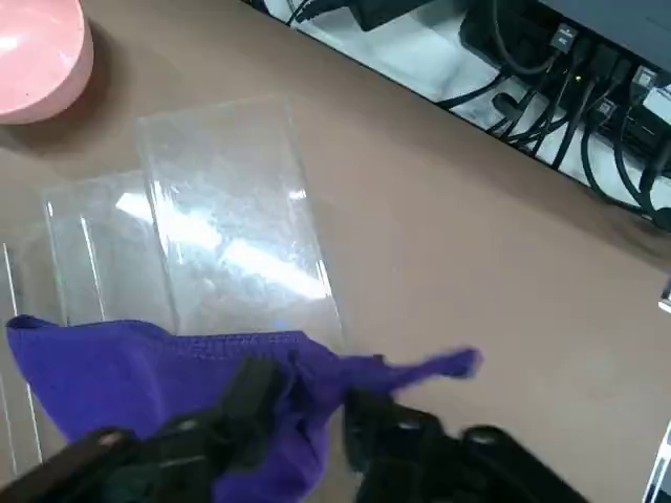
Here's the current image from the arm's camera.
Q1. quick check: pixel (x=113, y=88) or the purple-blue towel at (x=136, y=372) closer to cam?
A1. purple-blue towel at (x=136, y=372)

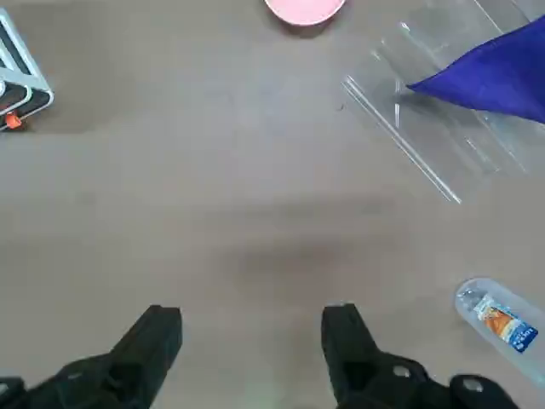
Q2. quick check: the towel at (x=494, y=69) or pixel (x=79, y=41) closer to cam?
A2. towel at (x=494, y=69)

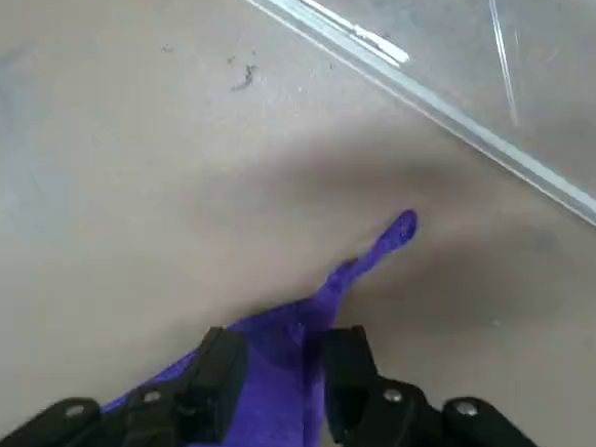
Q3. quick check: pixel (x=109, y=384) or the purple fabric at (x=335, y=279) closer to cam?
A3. purple fabric at (x=335, y=279)

